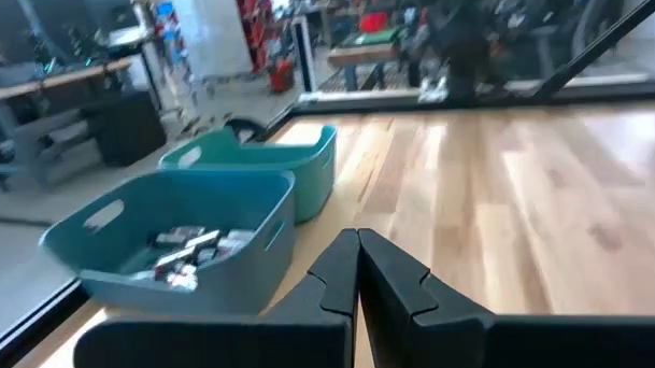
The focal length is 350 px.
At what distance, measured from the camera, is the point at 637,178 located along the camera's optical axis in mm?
389

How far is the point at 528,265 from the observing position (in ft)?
0.978

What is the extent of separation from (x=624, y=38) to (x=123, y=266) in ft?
2.622

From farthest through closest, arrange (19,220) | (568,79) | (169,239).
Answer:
(19,220) → (568,79) → (169,239)

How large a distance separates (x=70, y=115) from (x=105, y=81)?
55.1cm

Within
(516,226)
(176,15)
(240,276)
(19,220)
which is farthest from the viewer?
(176,15)

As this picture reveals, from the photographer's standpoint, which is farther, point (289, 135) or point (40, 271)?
point (40, 271)

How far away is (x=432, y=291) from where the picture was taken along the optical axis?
0.218 feet

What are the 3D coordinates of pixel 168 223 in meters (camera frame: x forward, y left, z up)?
(0.414, 0.189, -0.047)

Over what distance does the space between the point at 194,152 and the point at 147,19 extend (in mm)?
4524

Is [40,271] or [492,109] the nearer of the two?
[492,109]

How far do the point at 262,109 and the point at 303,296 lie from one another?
14.139 ft

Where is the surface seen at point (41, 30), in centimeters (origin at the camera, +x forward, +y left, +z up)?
(304.0, 250.9, 134.4)

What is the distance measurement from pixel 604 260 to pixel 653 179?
0.570ft

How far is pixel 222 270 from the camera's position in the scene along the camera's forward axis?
0.802 feet

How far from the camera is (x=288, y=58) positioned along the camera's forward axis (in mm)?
4910

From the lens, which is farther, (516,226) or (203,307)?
(516,226)

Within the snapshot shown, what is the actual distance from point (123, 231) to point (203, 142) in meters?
0.173

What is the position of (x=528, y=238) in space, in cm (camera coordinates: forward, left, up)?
(32.7, -19.1, -5.2)

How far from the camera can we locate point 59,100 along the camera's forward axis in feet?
9.822

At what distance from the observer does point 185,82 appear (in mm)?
4669

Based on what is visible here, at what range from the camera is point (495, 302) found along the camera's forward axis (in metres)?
0.268

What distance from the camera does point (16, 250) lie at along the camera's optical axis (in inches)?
83.49
